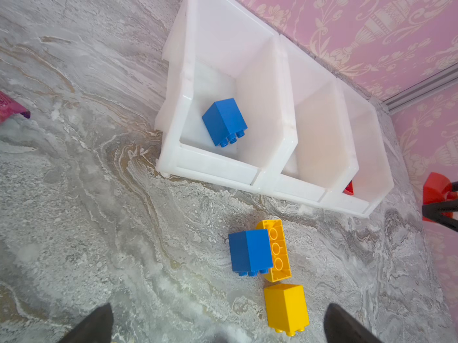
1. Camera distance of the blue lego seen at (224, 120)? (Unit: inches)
10 inches.
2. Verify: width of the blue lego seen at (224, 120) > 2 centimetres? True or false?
True.
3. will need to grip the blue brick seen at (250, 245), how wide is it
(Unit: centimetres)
4 centimetres.
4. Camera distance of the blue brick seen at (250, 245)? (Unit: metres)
0.22 metres.
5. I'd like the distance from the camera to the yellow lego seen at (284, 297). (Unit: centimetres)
23 centimetres.
